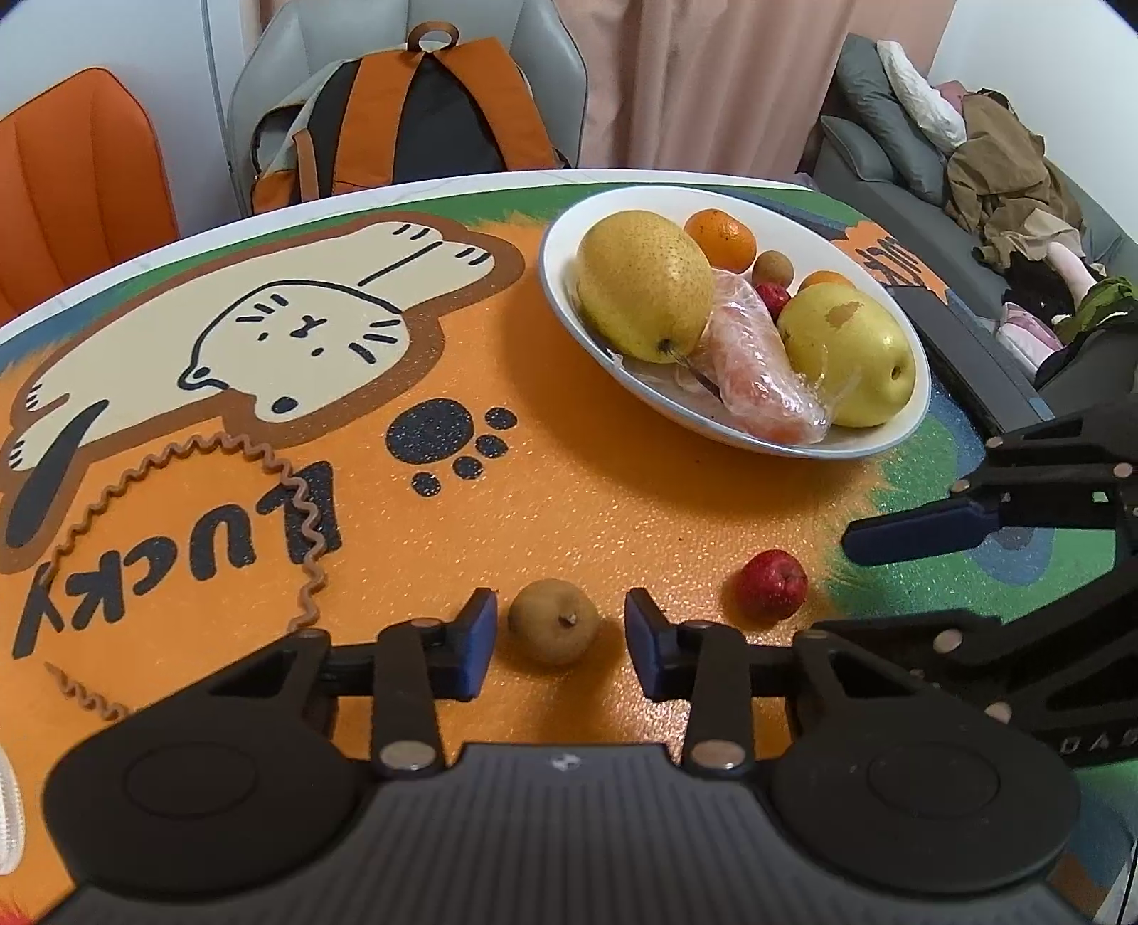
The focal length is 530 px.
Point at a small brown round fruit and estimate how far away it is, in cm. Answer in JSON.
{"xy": [555, 621], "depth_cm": 15.2}
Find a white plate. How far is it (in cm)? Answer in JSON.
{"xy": [630, 197], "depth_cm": 27.6}
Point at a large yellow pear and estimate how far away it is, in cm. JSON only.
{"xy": [641, 274], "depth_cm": 19.8}
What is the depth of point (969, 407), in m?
0.271
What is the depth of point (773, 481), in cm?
22.0
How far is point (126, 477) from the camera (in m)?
0.178
